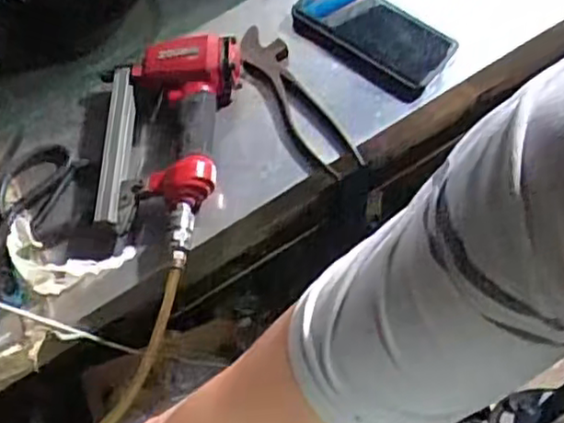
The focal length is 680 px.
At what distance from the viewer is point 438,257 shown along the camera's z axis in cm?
32.5

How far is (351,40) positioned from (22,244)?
40.9cm

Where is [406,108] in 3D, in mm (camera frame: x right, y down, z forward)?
(128, -107, 710)

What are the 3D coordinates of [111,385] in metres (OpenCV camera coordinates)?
(-0.271, 0.277, 1.081)

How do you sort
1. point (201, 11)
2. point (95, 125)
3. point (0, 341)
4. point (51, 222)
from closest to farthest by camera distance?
point (0, 341), point (51, 222), point (95, 125), point (201, 11)

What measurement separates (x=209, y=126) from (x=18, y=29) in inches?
11.88

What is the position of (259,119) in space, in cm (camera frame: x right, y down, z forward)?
(-2.4, -9.9, 73.0)

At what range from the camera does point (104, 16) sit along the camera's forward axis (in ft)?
2.741

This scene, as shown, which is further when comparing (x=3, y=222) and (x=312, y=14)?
(x=312, y=14)

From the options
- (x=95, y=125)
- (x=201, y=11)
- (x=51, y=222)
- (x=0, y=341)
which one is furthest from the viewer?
(x=201, y=11)

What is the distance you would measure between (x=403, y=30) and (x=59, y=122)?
1.274 ft

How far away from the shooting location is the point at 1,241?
66.2 cm

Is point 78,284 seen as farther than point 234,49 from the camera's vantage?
No

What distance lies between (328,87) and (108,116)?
0.799ft

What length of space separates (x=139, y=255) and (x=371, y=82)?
30.4cm

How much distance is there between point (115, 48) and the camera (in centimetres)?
81.4

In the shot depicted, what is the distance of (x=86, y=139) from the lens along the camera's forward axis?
741mm

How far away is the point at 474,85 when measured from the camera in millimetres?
717

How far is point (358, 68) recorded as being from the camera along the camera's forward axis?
746 millimetres

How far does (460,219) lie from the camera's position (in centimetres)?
32.1

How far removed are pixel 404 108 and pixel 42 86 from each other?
16.18 inches

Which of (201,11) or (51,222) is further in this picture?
(201,11)

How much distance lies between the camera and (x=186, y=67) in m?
0.725
